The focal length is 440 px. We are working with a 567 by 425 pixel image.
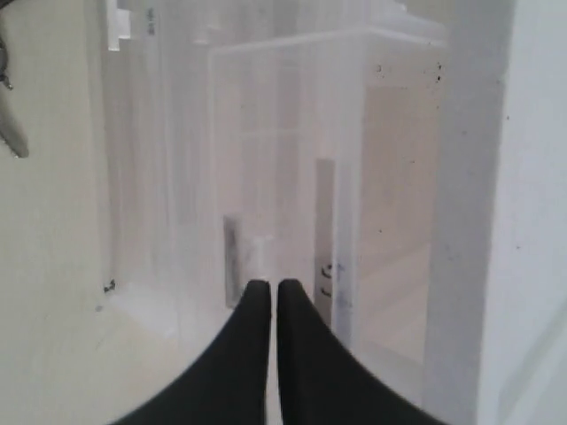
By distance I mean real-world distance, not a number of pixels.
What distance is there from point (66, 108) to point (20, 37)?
4.2 centimetres

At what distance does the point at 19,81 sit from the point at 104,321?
0.515 ft

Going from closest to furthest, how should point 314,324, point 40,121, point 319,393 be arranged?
point 319,393, point 314,324, point 40,121

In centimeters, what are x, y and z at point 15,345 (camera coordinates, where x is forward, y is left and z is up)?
(25.1, 15.2, -8.6)

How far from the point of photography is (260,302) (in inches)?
3.99

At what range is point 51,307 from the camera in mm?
264

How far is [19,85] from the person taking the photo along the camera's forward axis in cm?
23.4

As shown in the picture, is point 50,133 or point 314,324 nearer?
point 314,324

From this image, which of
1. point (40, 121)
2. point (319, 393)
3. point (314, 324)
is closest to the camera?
point (319, 393)

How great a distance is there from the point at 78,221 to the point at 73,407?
121mm

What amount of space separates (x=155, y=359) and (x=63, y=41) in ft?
0.74

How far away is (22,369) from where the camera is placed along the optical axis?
0.840ft

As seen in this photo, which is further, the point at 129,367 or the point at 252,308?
the point at 129,367

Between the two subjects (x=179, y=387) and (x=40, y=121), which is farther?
(x=40, y=121)

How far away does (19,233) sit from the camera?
0.24 m

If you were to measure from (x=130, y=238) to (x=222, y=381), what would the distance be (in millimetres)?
249

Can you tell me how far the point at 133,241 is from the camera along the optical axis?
302 mm

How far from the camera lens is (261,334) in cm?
8.8

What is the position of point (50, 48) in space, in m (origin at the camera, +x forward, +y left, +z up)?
(0.243, 0.127, 0.081)

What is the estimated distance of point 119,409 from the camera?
30.8 centimetres

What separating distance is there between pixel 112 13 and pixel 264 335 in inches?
9.67

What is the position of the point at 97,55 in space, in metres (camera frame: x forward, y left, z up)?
(0.263, 0.110, 0.083)

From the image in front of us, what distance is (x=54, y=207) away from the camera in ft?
0.84
